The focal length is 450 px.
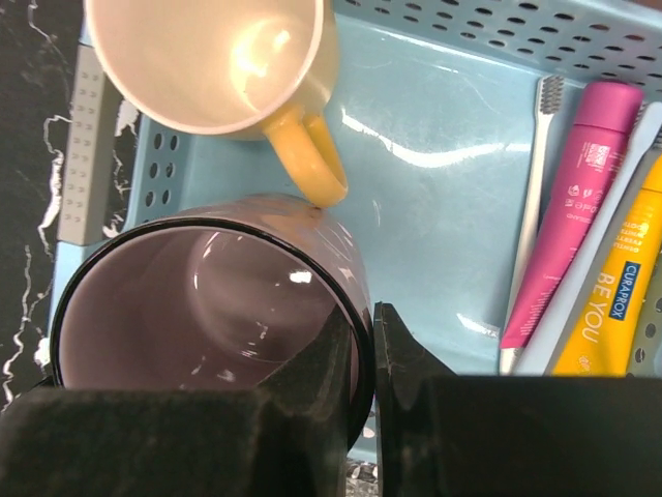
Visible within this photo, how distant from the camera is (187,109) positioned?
177 millimetres

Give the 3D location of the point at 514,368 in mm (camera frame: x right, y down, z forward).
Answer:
(110, 72, 259)

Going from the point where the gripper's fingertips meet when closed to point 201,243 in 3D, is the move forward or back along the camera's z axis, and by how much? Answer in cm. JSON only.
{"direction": "forward", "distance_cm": 2.1}

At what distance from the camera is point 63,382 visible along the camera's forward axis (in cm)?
13.1

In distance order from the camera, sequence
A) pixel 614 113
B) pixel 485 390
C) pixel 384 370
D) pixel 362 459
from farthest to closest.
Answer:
pixel 362 459 > pixel 614 113 > pixel 384 370 > pixel 485 390

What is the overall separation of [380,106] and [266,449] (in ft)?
0.783

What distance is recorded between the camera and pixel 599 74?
0.711 feet

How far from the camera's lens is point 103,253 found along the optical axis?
120mm

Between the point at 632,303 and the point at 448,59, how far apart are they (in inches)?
6.47

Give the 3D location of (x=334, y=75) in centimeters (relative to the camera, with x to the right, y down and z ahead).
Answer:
(0.2, -7.7, 19.9)

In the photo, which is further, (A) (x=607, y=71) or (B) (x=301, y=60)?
(B) (x=301, y=60)

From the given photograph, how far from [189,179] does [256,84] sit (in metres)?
0.067

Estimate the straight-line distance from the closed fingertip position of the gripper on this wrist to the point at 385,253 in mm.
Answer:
120

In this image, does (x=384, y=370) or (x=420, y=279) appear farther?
(x=420, y=279)

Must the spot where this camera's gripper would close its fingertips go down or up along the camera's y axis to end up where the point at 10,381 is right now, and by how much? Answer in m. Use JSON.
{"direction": "down", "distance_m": 0.069}

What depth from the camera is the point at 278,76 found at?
248 mm

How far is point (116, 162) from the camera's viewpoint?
0.274 meters

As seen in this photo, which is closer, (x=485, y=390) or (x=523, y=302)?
(x=485, y=390)

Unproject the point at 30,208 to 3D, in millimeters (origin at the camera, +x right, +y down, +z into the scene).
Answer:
(-181, -24, 286)

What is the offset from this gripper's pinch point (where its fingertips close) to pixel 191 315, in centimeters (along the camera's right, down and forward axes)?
(-5.7, 0.6, 2.3)

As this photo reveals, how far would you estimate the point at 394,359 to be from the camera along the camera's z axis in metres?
0.091

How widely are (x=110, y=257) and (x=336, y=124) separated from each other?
16.2 centimetres

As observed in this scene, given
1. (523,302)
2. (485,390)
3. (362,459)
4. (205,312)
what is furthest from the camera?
(362,459)

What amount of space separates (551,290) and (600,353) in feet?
0.152

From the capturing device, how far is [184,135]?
25.4 cm

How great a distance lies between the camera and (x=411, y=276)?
26.6 centimetres

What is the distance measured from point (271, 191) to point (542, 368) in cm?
18.8
